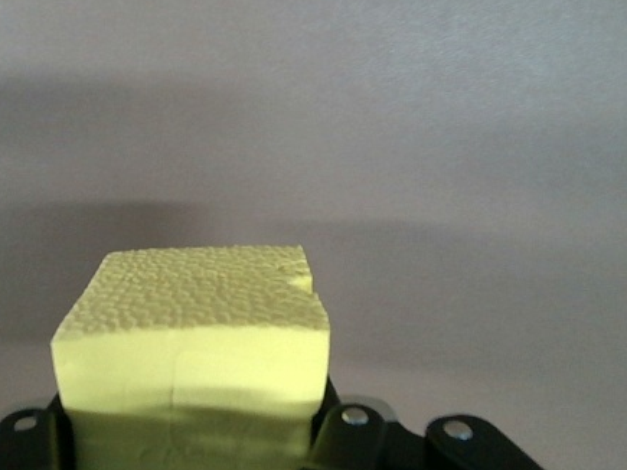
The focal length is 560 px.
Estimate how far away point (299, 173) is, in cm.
25.6
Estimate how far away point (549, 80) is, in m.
0.249
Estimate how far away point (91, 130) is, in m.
0.254
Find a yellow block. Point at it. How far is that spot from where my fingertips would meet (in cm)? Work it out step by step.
Where the fingertips would meet: pixel (204, 362), depth ≈ 16.4 cm
Yellow block: pixel (190, 351), depth ≈ 11.1 cm
Ahead = object depth − fingertip depth = 11.1 − 16.4 = -5.3 cm
Right of the fingertips ≈ 0.1 cm
Down from the fingertips ≈ -2.2 cm
Distance = √(ahead² + right² + down²) = √((-5.3)² + 0.1² + (-2.2)²) = 5.7 cm
